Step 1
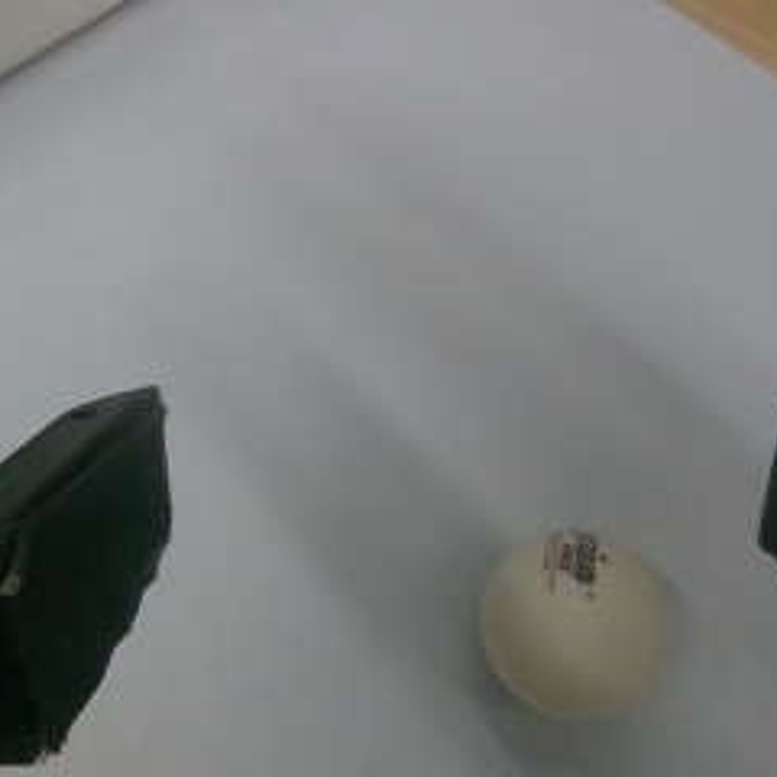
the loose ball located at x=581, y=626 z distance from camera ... 14.1 cm
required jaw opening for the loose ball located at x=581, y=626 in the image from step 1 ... 3.8 cm
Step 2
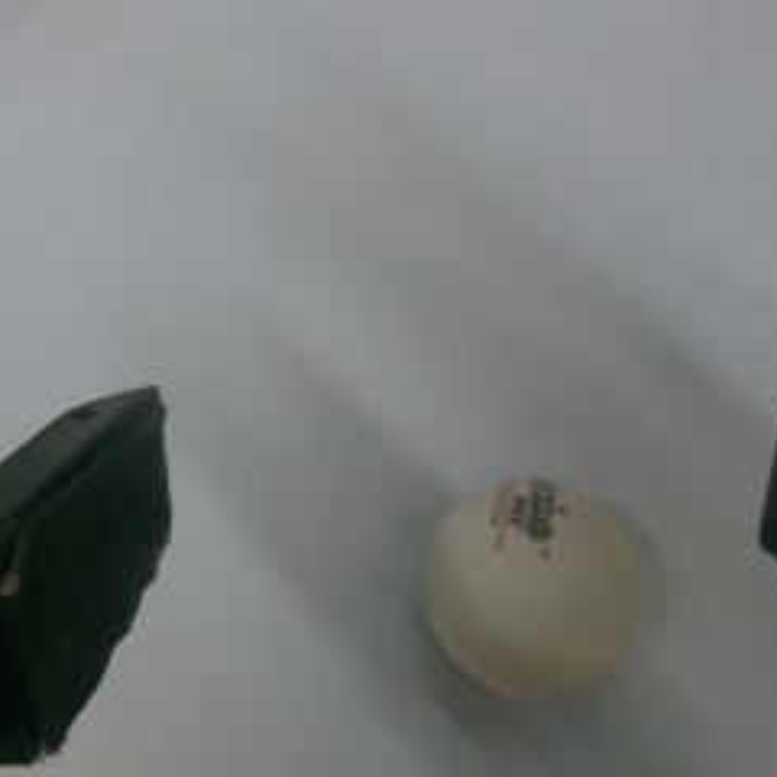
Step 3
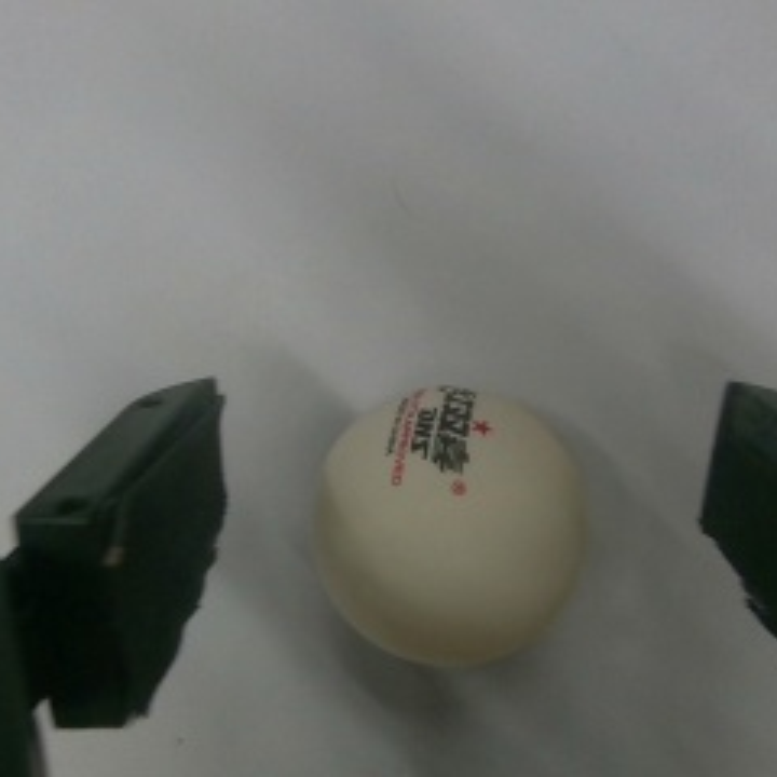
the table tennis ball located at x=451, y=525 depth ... 8.8 cm
